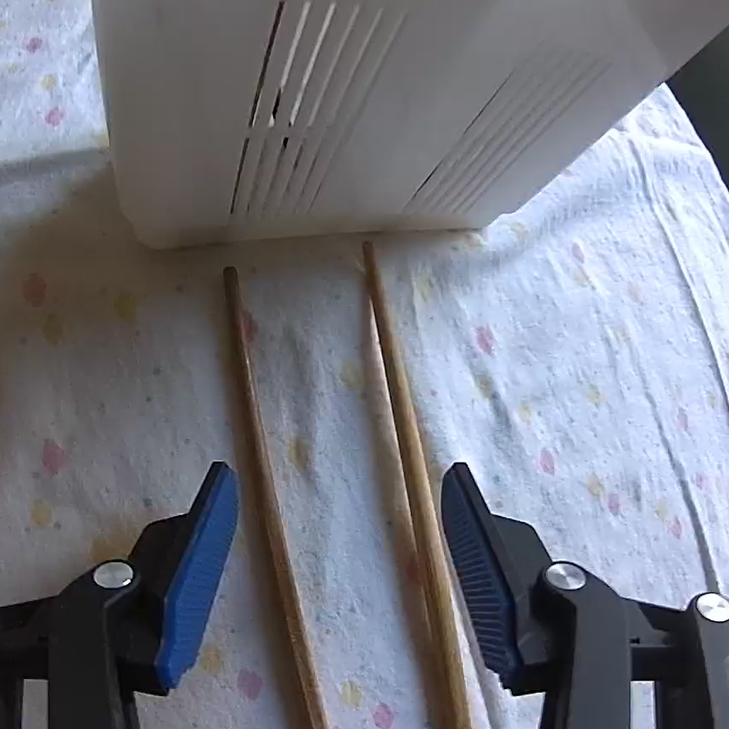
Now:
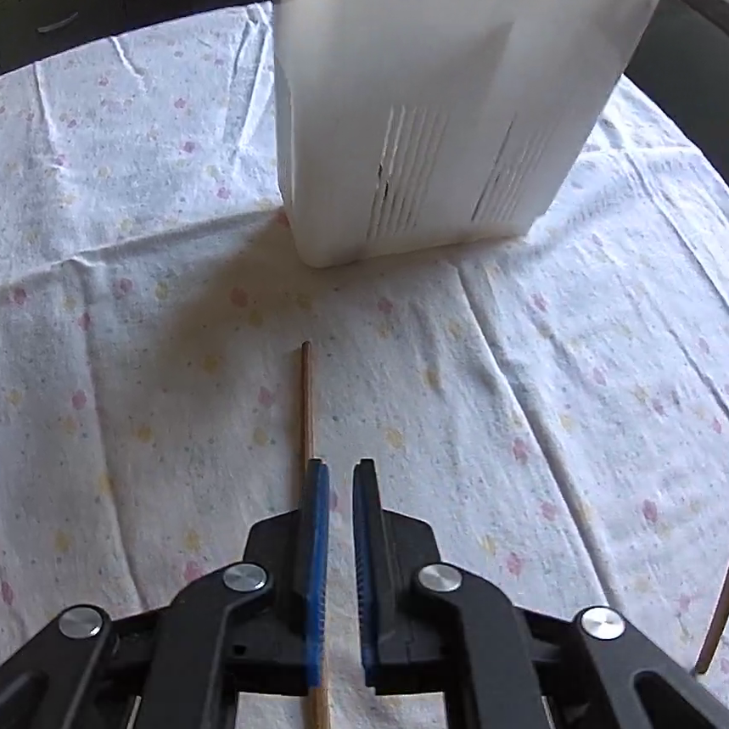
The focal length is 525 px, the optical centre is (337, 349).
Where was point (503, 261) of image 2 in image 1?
[442, 271]
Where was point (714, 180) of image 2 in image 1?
[720, 194]
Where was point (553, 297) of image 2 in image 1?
[506, 333]
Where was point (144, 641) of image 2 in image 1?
on the gripper
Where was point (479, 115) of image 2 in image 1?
[460, 46]
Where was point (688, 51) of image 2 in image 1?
hidden
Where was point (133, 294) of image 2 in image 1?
out of view
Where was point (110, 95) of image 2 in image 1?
out of view
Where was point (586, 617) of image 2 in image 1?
on the gripper
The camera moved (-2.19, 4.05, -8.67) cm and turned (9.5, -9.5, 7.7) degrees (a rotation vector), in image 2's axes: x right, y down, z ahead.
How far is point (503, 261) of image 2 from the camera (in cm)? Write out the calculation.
Same point in image 1: (442, 271)
Lens distortion: too large to triangulate
Estimated depth ≈ 25.9 cm
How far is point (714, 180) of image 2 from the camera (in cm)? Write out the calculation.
Same point in image 1: (720, 194)
Lens distortion: too large to triangulate
Estimated depth ≈ 32.6 cm
